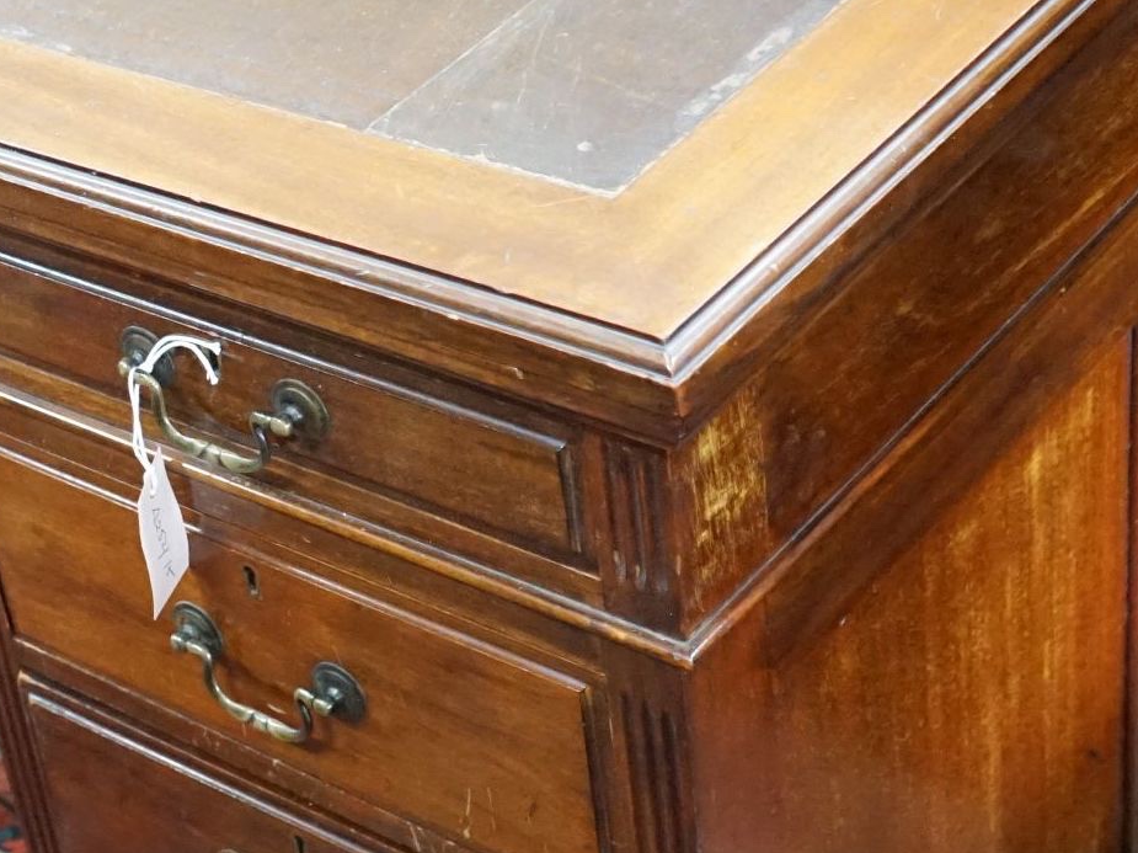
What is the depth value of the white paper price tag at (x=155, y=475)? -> 7.0 feet
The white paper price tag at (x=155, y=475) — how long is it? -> 0.5 feet
